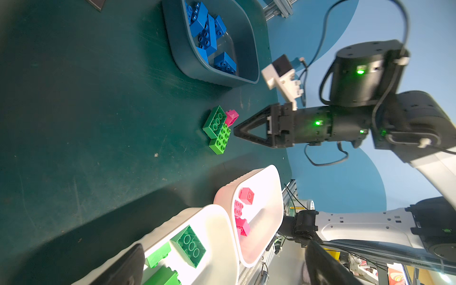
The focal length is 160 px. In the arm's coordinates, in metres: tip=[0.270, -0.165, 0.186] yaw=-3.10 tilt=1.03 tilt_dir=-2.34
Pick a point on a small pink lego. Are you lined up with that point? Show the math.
Small pink lego: at (246, 194)
Spot straight below the gripper: (118, 210)
Gap right in the image ≈ 0.275 m
Gap up in the image ≈ 0.004 m
Image right, in the arm's axes = (cos(yaw), sin(yaw)) = (cos(-3.10), sin(-3.10)) = (-0.999, -0.042)
Image up, in the arm's axes = (-sin(yaw), cos(yaw)) = (0.042, -0.999)
Move = gap right × image right + gap up × image up = 0.275 × (-0.999, -0.042) + 0.004 × (0.042, -0.999) = (-0.275, -0.016) m
Goal = tip + move = (0.270, -0.165) + (-0.275, -0.016) = (-0.005, -0.181) m
Length of the move = √((-0.275)² + (-0.016)²) = 0.275 m
Lined up (within 0.02 m)? 0.275 ≥ 0.02, so no
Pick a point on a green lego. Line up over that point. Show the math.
Green lego: at (189, 245)
Spot straight below the gripper: (118, 210)
Gap right in the image ≈ 0.100 m
Gap up in the image ≈ -0.061 m
Image right, in the arm's axes = (cos(yaw), sin(yaw)) = (cos(-3.10), sin(-3.10)) = (-0.999, -0.042)
Image up, in the arm's axes = (-sin(yaw), cos(yaw)) = (0.042, -0.999)
Move = gap right × image right + gap up × image up = 0.100 × (-0.999, -0.042) + (-0.061) × (0.042, -0.999) = (-0.102, 0.057) m
Goal = tip + move = (0.270, -0.165) + (-0.102, 0.057) = (0.168, -0.108) m
Length of the move = √((-0.102)² + 0.057²) = 0.117 m
Lined up before moving (within 0.02 m)? 0.117 ≥ 0.02, so no
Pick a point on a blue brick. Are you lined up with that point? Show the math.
Blue brick: at (220, 29)
Spot straight below the gripper: (118, 210)
Gap right in the image ≈ 0.153 m
Gap up in the image ≈ 0.345 m
Image right, in the arm's axes = (cos(yaw), sin(yaw)) = (cos(-3.10), sin(-3.10)) = (-0.999, -0.042)
Image up, in the arm's axes = (-sin(yaw), cos(yaw)) = (0.042, -0.999)
Move = gap right × image right + gap up × image up = 0.153 × (-0.999, -0.042) + 0.345 × (0.042, -0.999) = (-0.138, -0.351) m
Goal = tip + move = (0.270, -0.165) + (-0.138, -0.351) = (0.132, -0.516) m
Length of the move = √((-0.138)² + (-0.351)²) = 0.377 m
Lined up (within 0.02 m)? 0.377 ≥ 0.02, so no
